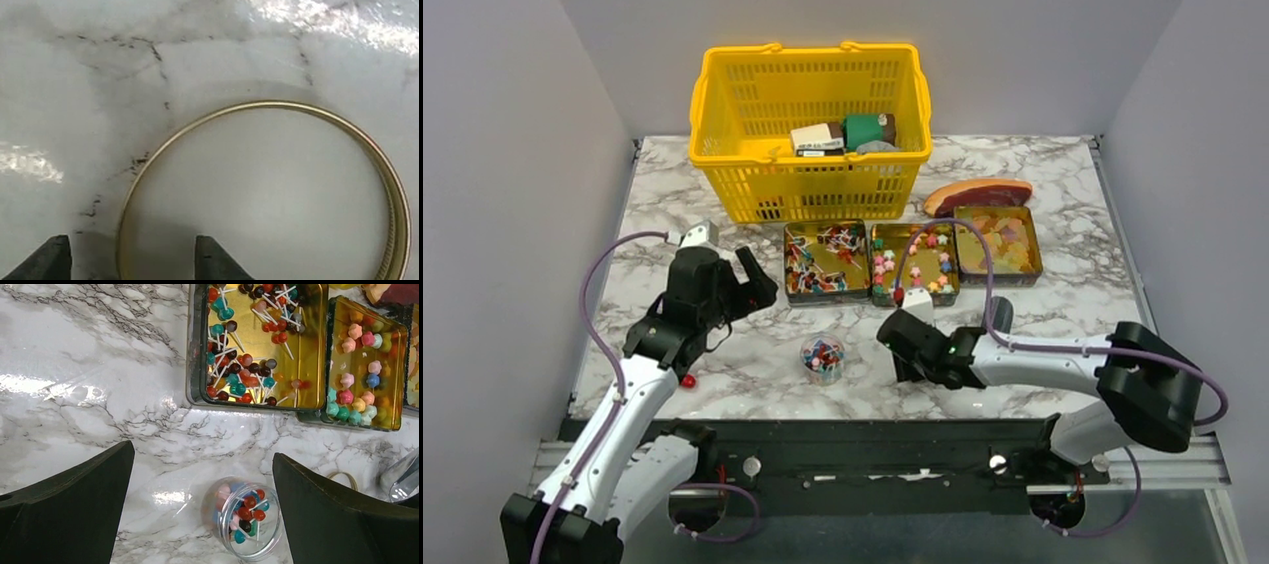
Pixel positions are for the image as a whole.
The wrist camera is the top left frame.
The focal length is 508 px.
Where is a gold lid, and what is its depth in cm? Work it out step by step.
Position in the image: (266, 227)
Edges: (116, 256), (405, 199)
Size in pixels = √((405 − 116)² + (256 − 199)²) = 295 px
True size ≈ 9.0 cm
Depth = focal length × true size ÷ size in pixels = 508 × 9.0 ÷ 295 = 15.5 cm
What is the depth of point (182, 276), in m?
0.162
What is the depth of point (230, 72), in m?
0.145
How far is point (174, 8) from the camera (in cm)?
14.1
